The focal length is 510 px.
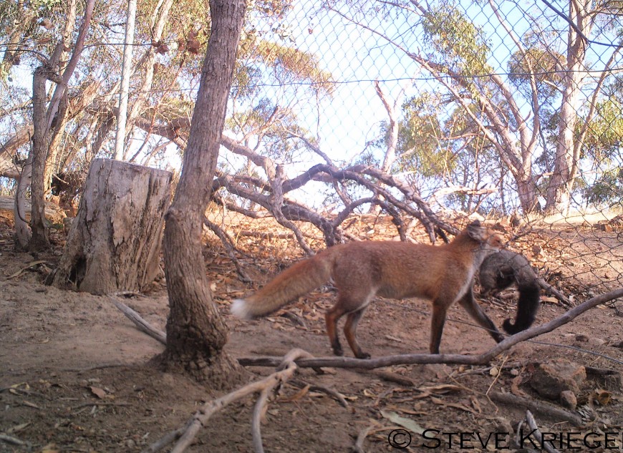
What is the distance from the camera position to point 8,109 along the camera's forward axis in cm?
898

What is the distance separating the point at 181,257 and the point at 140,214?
8.07 ft

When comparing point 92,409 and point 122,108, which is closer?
point 92,409

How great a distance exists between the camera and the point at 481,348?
4297 mm

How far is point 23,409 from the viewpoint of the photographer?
2375 millimetres

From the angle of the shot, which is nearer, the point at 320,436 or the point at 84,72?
the point at 320,436

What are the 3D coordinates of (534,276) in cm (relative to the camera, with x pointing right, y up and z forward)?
(211, -47, 480)

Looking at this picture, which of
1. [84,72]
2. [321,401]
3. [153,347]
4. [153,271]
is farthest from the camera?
[84,72]

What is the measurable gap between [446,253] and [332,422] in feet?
6.99

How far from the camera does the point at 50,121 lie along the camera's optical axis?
582cm

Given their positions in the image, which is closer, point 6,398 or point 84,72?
point 6,398

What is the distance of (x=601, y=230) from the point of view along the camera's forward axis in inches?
234

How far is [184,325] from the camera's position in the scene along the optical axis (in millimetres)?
2822

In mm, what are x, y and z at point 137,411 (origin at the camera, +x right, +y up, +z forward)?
(-861, -916, 2512)

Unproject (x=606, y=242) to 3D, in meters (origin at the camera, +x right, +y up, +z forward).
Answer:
(3.46, -0.19, 5.96)

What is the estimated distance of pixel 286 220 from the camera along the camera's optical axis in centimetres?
565

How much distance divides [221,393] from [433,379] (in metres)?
1.48

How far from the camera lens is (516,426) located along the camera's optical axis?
275cm

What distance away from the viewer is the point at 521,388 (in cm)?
329

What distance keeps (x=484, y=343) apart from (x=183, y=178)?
3.10 meters

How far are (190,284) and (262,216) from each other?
11.8 ft

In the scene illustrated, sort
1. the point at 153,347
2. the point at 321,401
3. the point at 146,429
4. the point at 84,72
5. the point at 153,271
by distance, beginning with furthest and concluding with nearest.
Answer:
the point at 84,72 → the point at 153,271 → the point at 153,347 → the point at 321,401 → the point at 146,429

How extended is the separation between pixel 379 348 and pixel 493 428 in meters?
1.63
